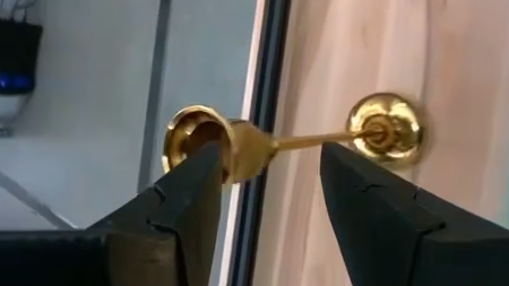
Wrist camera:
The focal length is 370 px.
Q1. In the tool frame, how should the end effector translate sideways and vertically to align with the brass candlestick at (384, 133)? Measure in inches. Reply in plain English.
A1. The in-plane displacement from the gripper axis to the brass candlestick at (384, 133) amounts to 4.3 inches right and 3.1 inches down.

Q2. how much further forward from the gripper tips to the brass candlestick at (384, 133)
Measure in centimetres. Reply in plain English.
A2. Along the tool axis, the brass candlestick at (384, 133) sits beyond the tool tip by 17.6 centimetres.

